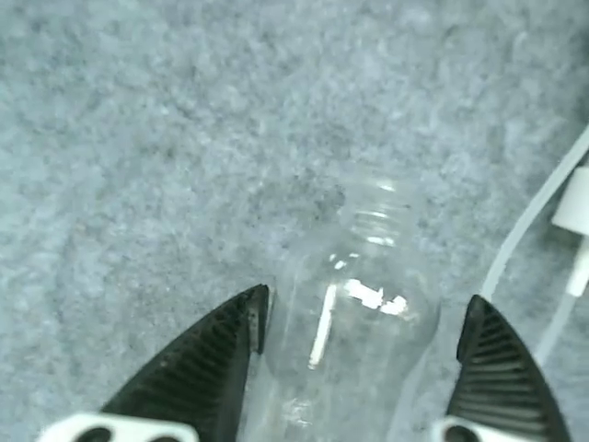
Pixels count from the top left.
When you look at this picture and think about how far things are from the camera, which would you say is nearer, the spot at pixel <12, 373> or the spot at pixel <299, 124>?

The spot at pixel <299, 124>

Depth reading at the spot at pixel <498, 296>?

13.2 cm

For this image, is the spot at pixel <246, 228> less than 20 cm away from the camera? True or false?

True

